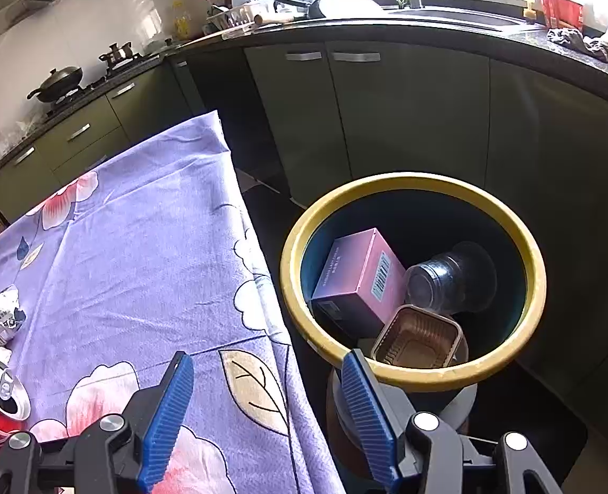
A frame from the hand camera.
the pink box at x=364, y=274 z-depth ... 28.2 centimetres
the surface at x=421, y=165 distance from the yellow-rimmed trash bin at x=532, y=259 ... 48.8 centimetres
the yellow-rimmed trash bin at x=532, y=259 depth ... 22.9 centimetres
